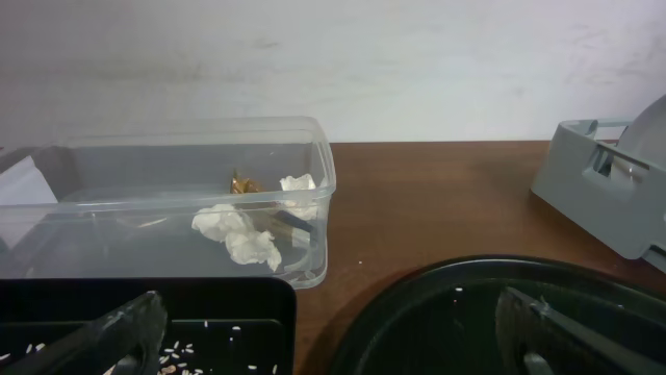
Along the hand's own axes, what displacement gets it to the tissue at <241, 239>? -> 7.9 centimetres left / 9.6 centimetres down / 17.3 centimetres forward
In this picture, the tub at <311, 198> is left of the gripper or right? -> left
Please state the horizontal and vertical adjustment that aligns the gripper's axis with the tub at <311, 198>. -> 1.7 centimetres left / 5.5 centimetres down
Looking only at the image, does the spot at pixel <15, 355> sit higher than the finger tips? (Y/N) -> N
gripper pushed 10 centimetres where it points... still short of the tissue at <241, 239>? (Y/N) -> Y
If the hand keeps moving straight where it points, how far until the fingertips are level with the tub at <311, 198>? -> around 17.1 centimetres
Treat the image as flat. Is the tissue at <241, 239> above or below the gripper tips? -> above
